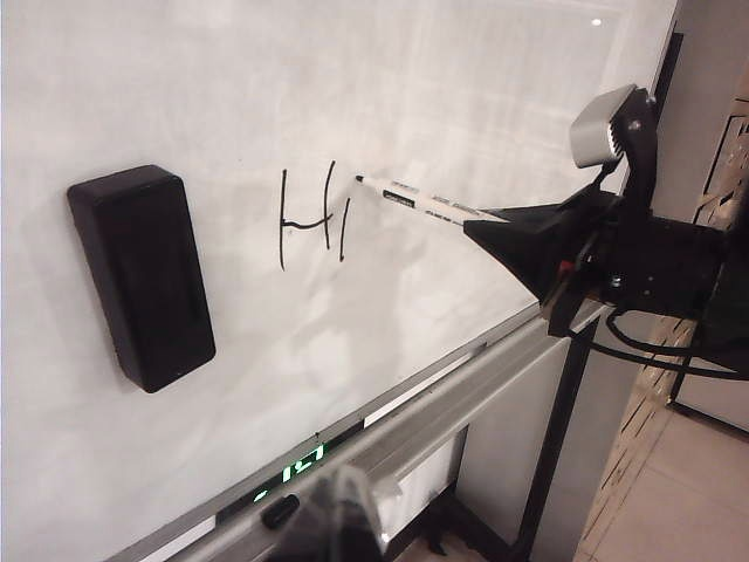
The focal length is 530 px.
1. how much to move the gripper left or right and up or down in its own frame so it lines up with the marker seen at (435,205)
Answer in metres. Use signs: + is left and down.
(-0.04, 0.06)
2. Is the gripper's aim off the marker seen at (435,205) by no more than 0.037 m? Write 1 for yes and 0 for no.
0
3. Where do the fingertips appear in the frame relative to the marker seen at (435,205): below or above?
below
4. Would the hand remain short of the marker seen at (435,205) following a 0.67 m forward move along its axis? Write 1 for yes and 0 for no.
0
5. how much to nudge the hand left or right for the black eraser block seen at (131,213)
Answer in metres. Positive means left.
0.12
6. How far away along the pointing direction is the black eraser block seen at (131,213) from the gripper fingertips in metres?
0.18
